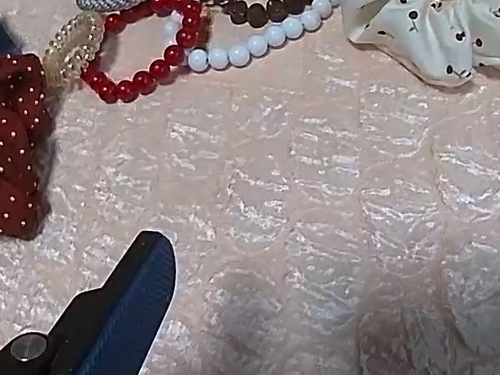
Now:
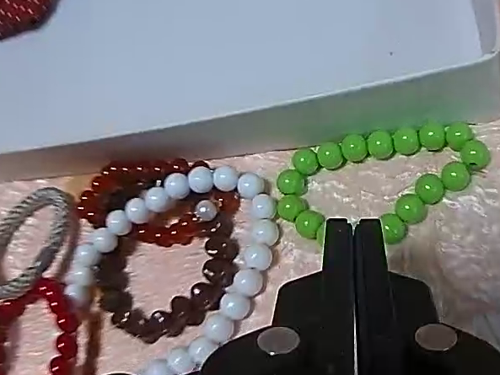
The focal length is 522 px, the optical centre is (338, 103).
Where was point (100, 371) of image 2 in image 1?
[211, 49]
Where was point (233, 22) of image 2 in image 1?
out of view
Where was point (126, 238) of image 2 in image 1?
out of view
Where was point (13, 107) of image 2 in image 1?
out of view
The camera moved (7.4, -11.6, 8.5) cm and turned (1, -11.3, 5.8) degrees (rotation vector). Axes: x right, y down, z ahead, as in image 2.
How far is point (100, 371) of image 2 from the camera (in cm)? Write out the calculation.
Same point in image 1: (211, 49)
Lens distortion: too large to triangulate
Estimated depth ≈ 15.9 cm
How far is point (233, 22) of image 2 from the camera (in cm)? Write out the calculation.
Same point in image 1: out of view, so can't triangulate
Estimated depth ≈ 24.7 cm
